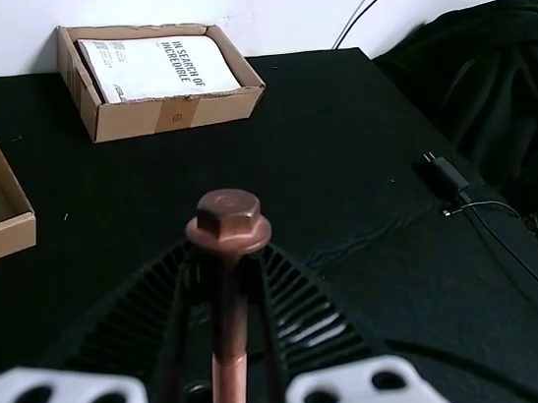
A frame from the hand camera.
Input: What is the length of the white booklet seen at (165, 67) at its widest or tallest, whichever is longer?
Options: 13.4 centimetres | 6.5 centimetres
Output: 13.4 centimetres
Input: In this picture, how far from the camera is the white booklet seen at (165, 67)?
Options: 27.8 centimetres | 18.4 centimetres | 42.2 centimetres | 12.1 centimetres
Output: 42.2 centimetres
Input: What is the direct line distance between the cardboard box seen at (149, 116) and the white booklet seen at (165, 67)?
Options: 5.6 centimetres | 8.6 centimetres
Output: 5.6 centimetres
